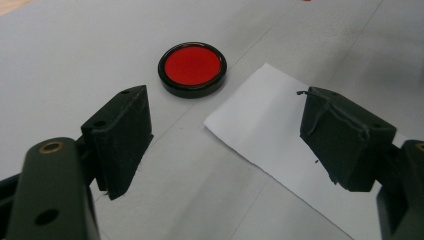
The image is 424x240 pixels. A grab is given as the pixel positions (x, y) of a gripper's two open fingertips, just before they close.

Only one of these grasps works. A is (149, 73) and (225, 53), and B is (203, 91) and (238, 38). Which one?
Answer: A

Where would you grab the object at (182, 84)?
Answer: [[149, 76], [235, 68]]

